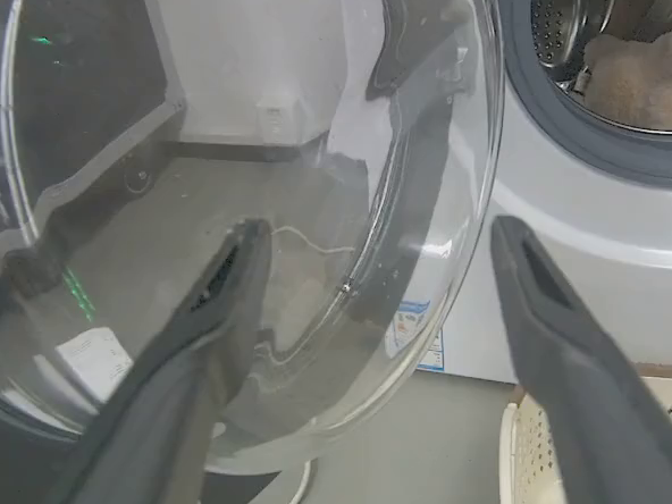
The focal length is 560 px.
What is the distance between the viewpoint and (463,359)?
0.691m

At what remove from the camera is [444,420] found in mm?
701

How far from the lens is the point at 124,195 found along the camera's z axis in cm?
21.4

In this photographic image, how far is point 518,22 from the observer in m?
0.432

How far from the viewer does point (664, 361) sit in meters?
0.583

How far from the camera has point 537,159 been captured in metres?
0.512

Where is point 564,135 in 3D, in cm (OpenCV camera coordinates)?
(21.2, -10.7, 48.9)

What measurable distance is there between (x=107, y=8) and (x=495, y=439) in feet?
2.048

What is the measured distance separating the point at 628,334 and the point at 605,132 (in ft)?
0.733

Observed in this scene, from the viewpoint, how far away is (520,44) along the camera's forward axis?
445 millimetres

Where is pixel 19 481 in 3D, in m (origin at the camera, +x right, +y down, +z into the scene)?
(-0.123, 0.089, 0.234)

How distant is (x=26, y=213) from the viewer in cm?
19.3

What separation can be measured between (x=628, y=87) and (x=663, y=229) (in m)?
0.232

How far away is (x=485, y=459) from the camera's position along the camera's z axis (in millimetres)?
650

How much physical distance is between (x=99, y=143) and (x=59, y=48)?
34 millimetres

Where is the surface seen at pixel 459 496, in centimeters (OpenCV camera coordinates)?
(13.7, 26.9, 62.4)
